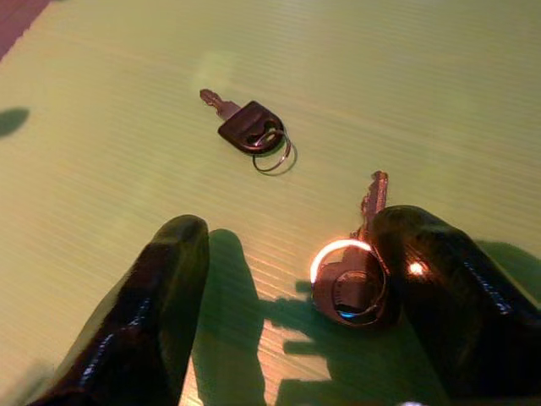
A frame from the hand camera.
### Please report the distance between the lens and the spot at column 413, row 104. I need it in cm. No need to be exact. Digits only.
13

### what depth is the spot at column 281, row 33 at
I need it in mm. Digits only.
154

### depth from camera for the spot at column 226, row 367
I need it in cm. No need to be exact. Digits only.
10

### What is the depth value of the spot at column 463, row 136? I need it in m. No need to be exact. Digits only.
0.12

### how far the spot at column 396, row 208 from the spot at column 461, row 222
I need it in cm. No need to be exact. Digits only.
3

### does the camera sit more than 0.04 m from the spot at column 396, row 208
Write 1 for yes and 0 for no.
1

